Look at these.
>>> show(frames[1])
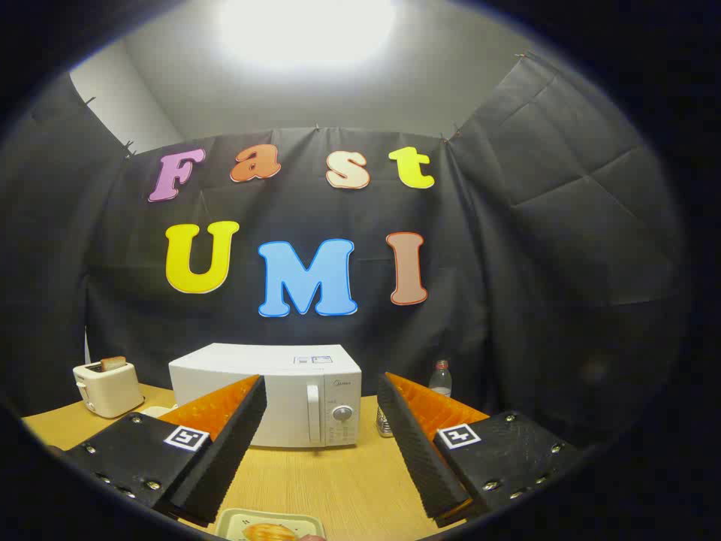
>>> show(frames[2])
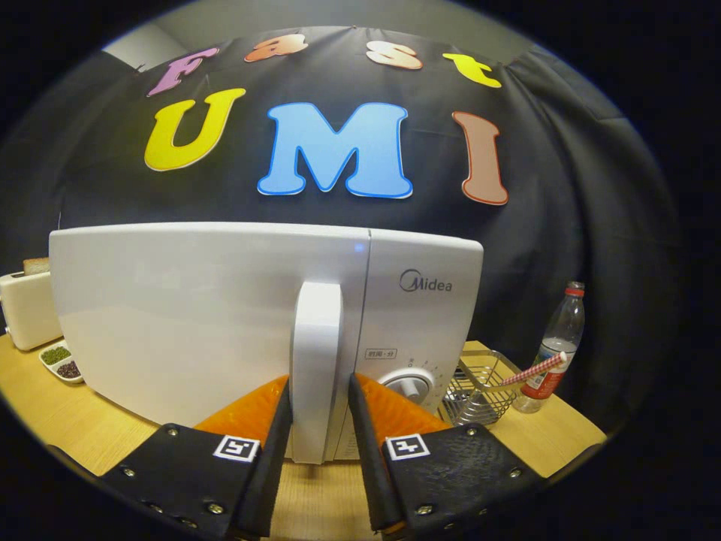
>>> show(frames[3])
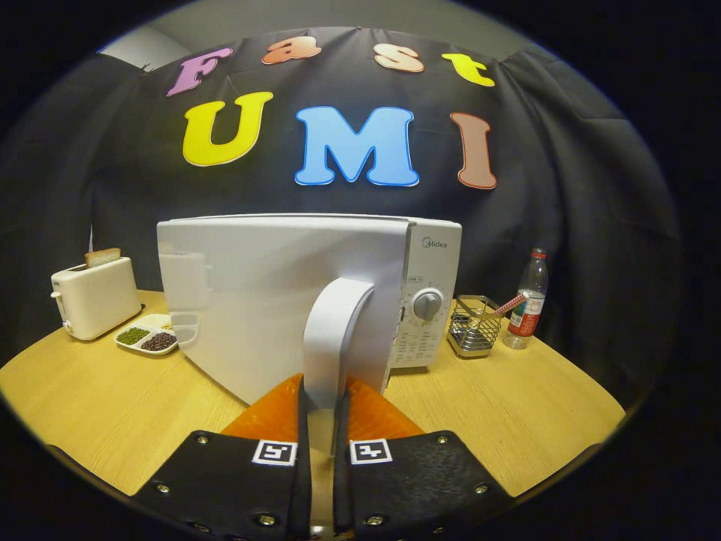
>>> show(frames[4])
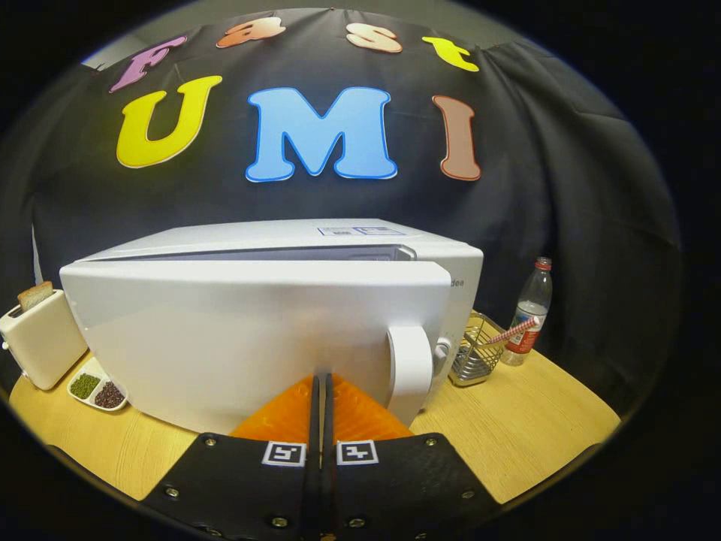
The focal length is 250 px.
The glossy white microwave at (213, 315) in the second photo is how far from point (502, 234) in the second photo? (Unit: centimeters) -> Roughly 59.2 cm.
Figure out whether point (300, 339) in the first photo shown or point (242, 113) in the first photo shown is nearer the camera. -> Point (300, 339) in the first photo shown.
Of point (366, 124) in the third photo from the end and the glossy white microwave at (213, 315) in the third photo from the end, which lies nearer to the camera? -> The glossy white microwave at (213, 315) in the third photo from the end, I think.
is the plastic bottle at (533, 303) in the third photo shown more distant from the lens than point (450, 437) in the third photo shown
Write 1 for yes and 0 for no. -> 1
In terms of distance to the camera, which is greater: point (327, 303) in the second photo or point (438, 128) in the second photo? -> Point (438, 128) in the second photo is the farther one.
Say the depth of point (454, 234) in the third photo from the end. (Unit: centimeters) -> Looks like 51.0 cm.
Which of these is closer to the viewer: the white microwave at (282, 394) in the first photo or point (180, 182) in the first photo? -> The white microwave at (282, 394) in the first photo is closer to the camera.
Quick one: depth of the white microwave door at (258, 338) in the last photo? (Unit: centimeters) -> Its depth is about 12.4 cm.
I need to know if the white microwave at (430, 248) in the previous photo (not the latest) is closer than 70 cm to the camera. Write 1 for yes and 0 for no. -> 1
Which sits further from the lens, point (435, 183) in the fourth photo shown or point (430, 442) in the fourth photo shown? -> Point (435, 183) in the fourth photo shown is further.
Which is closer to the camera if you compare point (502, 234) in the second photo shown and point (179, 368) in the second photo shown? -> Point (179, 368) in the second photo shown sits closer.
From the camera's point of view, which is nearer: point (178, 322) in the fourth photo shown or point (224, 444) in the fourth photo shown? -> The nearer one is point (224, 444) in the fourth photo shown.
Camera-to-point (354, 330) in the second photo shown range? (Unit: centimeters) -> Its depth is about 12.4 cm.
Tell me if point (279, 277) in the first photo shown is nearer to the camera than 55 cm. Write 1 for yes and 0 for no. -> 0
